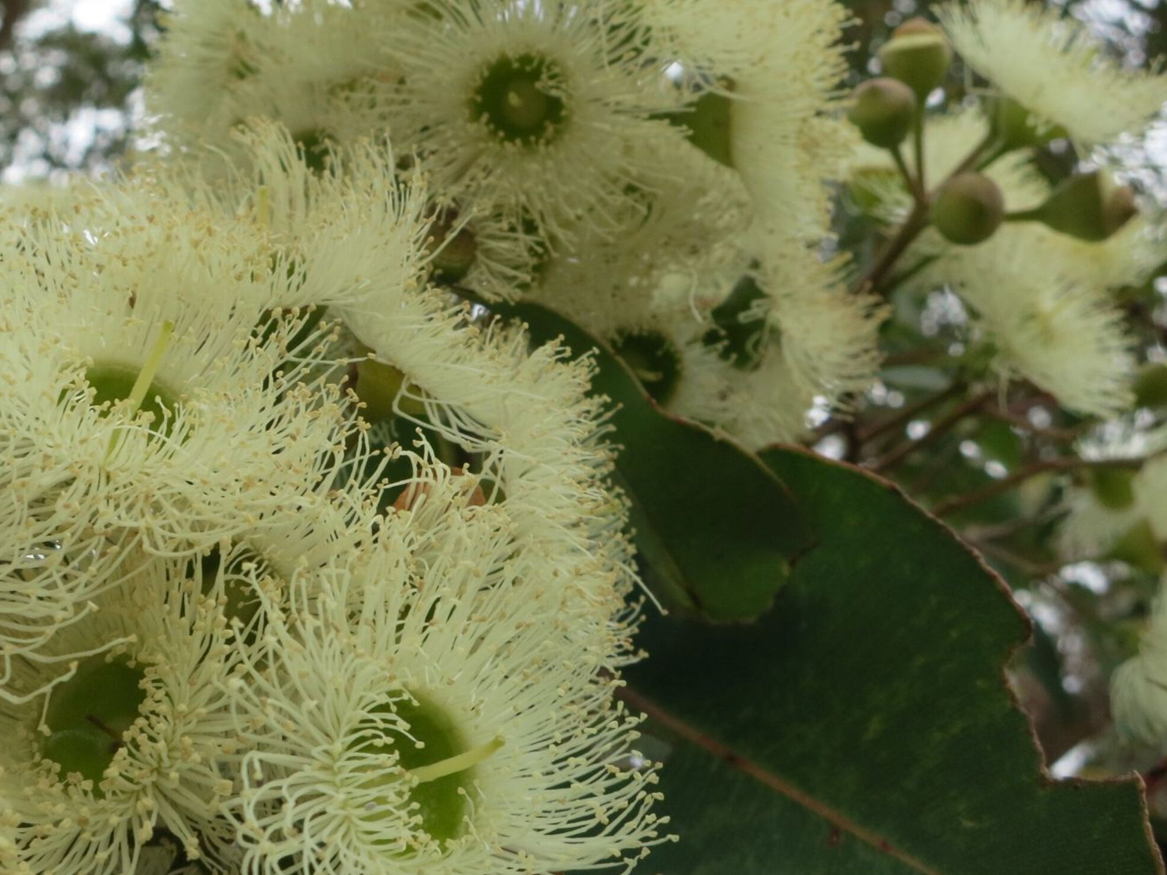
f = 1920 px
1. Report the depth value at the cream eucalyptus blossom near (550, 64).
It's 22.4 centimeters away.
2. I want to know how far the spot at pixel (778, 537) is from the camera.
20.8 centimeters.
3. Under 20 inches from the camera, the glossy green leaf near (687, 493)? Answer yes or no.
Yes
